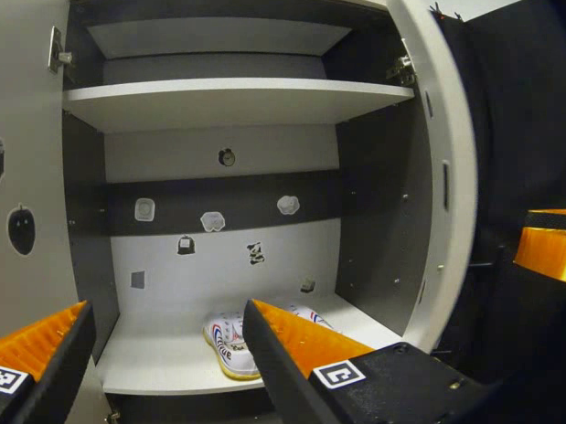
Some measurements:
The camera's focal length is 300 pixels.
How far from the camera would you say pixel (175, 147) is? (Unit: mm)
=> 516 millimeters.
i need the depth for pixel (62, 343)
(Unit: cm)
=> Roughly 8.0 centimeters from the viewpoint.
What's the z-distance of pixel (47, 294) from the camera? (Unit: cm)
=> Roughly 18.9 centimeters from the viewpoint.
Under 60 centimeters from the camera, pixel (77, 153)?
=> Yes
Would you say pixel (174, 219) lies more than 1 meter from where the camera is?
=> No
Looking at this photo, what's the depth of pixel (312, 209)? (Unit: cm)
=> Looks like 65.7 centimeters.
